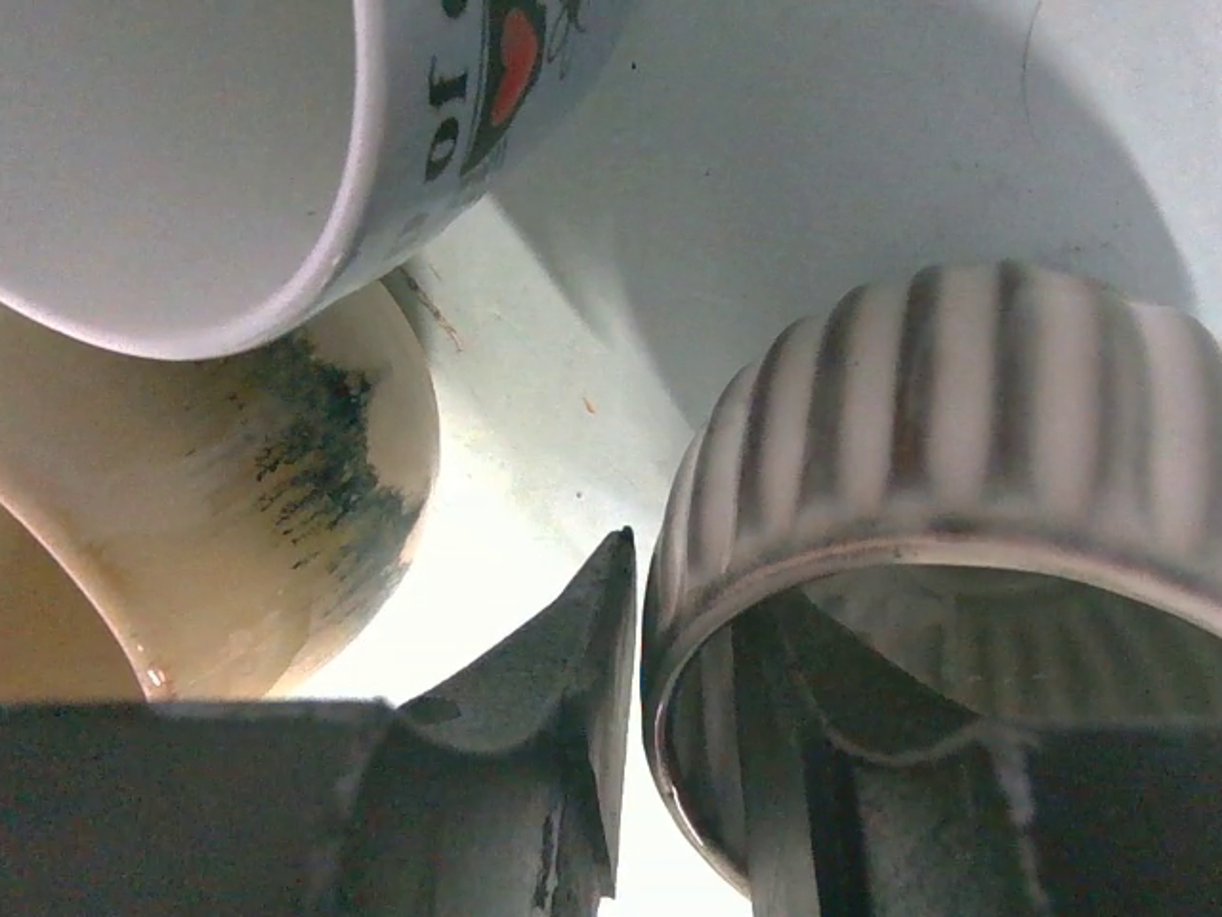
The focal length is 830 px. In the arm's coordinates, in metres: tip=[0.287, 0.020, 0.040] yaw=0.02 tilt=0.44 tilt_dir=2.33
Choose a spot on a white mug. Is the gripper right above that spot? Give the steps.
White mug: at (188, 157)
Where the gripper would land: (731, 457)
Offset right in the image ~ -0.043 m
Offset up in the image ~ 0.075 m
Image right, in the arm's axes = (cos(yaw), sin(yaw)) = (cos(0.02), sin(0.02)) = (1.000, 0.020)
Image up, in the arm's axes = (-sin(yaw), cos(yaw)) = (-0.020, 1.000)
Move = offset right * image right + offset up * image up = -0.043 * (1.000, 0.020) + 0.075 * (-0.020, 1.000) = (-0.044, 0.074) m
New position = tip + move = (0.287, 0.020) + (-0.044, 0.074) = (0.243, 0.094) m
Length of the move = sqrt((-0.044)**2 + 0.074**2) = 0.086 m
Lined up (within 0.02 m)? 0.086 >= 0.02, so no
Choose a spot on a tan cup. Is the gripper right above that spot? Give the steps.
Tan cup: at (147, 514)
Where the gripper would land: (731, 457)
Offset right in the image ~ -0.059 m
Offset up in the image ~ 0.030 m (measured parallel to the ground, though from here the point appears below the landing spot)
Image right, in the arm's axes = (cos(yaw), sin(yaw)) = (cos(0.02), sin(0.02)) = (1.000, 0.020)
Image up, in the arm's axes = (-sin(yaw), cos(yaw)) = (-0.020, 1.000)
Move = offset right * image right + offset up * image up = -0.059 * (1.000, 0.020) + 0.030 * (-0.020, 1.000) = (-0.060, 0.029) m
New position = tip + move = (0.287, 0.020) + (-0.060, 0.029) = (0.227, 0.049) m
Length of the move = sqrt((-0.060)**2 + 0.029**2) = 0.067 m
Lined up (within 0.02 m)? 0.067 >= 0.02, so no
